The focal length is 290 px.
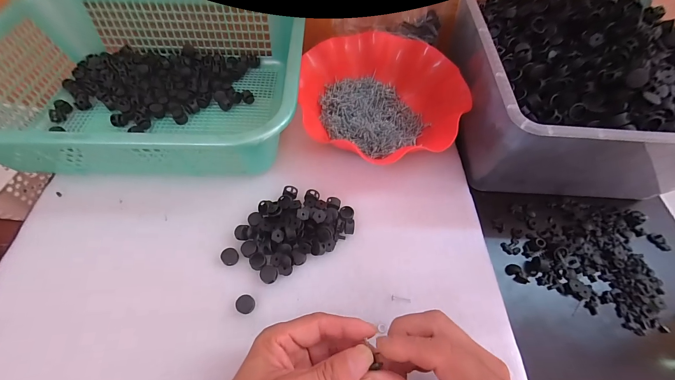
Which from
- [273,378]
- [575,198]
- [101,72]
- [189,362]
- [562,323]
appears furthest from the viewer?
[101,72]

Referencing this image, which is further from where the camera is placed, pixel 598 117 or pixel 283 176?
pixel 283 176

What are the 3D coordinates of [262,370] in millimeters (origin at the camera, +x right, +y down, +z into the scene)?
(-50, 122, 193)

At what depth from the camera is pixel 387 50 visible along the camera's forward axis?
16.71 inches

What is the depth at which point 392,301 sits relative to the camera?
0.953ft

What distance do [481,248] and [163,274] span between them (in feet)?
1.152

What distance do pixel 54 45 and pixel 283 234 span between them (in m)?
0.462

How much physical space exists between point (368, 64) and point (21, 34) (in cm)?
47.2

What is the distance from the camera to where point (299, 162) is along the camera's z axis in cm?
37.6

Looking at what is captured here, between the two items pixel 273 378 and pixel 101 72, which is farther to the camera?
pixel 101 72

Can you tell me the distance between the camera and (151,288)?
300mm

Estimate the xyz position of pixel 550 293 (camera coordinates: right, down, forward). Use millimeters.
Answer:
(235, 114, 314)

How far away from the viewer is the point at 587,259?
1.071 feet

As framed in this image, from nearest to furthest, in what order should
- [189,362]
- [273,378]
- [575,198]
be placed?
1. [273,378]
2. [189,362]
3. [575,198]

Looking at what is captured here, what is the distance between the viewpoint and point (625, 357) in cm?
28.7

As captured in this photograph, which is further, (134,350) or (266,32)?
(266,32)

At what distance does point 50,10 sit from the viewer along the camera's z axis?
403mm

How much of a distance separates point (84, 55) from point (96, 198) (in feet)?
0.918

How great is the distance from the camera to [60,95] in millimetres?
411

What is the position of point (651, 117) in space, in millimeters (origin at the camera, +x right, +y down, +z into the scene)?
(273, -63, 247)

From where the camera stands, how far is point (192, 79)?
0.424 meters

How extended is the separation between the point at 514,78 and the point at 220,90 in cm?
37.9

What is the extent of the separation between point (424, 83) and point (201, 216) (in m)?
0.349
